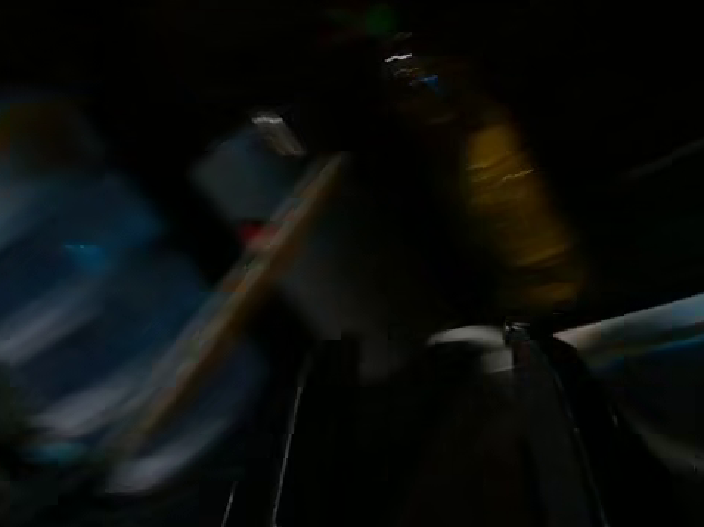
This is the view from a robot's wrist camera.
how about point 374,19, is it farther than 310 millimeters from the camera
Yes
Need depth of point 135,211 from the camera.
Approx. 654 millimeters
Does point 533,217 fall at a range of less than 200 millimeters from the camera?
No
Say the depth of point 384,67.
Approx. 449 millimeters
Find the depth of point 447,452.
Approx. 425 millimeters
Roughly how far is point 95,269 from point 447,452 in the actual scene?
Approx. 399 millimeters
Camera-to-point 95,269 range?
Approx. 617 millimeters
